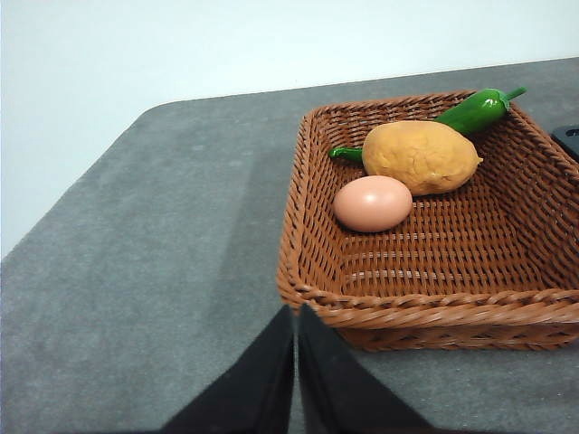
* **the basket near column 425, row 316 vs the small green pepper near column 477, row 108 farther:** The small green pepper.
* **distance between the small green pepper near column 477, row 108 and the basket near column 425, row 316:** 24.5 cm.
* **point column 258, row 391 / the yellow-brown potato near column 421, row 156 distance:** 27.7 cm.
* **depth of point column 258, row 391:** 7.8 cm.
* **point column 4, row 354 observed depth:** 27.7 cm.
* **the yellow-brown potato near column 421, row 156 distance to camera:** 32.1 cm.
